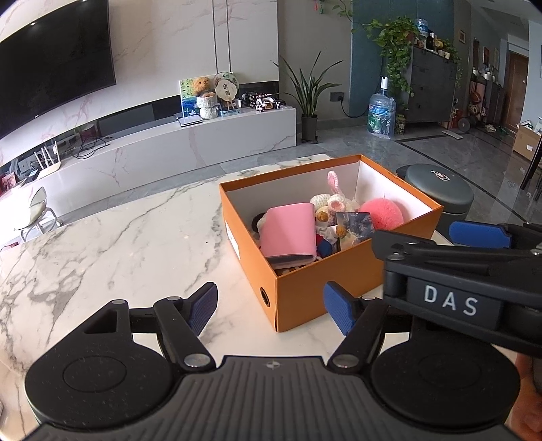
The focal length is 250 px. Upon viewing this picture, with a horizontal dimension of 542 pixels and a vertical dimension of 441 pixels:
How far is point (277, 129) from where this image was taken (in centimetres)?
174.6

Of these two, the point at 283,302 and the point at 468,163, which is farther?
the point at 468,163

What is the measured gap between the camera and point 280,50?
64.22 inches

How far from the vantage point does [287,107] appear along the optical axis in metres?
1.728

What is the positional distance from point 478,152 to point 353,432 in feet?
10.656

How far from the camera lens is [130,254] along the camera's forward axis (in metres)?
0.439

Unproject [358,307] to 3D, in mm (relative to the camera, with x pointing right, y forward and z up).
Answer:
(40, 109, -37)

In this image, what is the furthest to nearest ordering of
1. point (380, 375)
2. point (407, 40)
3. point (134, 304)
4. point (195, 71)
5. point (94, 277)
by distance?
1. point (407, 40)
2. point (195, 71)
3. point (94, 277)
4. point (134, 304)
5. point (380, 375)

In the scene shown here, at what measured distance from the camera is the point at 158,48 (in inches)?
48.74

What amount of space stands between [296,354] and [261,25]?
2005mm

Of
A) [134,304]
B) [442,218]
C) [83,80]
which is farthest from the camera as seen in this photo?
[83,80]

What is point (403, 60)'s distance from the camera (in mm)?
1814

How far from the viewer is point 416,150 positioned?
1930 millimetres

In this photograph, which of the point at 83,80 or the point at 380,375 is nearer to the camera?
the point at 380,375

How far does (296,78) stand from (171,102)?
0.992 metres

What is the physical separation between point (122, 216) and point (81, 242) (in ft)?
0.408

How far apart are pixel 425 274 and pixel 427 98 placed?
3.055 m

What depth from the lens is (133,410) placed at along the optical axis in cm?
3.7

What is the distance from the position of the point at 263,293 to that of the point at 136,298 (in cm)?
22.0

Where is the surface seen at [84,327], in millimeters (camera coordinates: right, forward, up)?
(-67, 66, -36)

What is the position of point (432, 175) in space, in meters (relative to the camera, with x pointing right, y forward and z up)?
(0.501, 0.663, 0.159)

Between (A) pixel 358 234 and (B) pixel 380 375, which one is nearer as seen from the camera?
(B) pixel 380 375

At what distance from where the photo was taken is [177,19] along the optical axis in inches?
46.01
